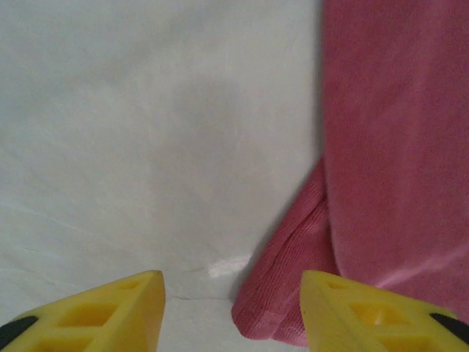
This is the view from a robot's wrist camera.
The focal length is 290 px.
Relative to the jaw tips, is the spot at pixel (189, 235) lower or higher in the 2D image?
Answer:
higher
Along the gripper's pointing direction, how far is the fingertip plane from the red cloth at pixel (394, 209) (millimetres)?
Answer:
62
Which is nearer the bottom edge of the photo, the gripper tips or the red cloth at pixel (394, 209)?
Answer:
the gripper tips
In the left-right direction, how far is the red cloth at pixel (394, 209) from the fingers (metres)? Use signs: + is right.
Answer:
+0.087
